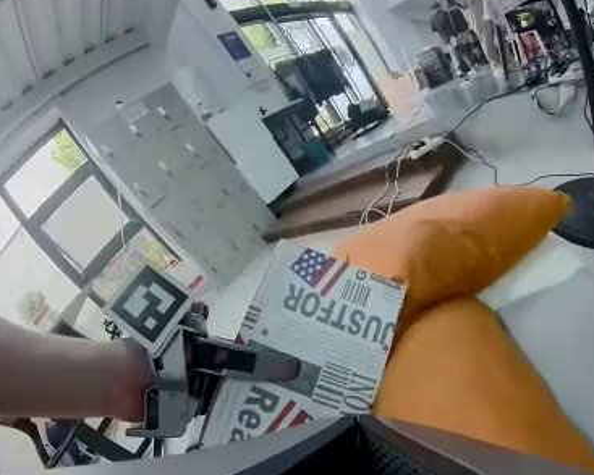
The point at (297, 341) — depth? 0.26 metres
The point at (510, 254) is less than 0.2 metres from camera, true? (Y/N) N
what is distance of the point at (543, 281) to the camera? 0.25 metres
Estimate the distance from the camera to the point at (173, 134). 2.28 metres
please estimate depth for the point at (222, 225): 2.46 metres
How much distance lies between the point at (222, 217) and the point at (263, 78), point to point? 2.18 metres
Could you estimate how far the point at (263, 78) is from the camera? 3.32 metres
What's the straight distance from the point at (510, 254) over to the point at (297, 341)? 0.35 metres
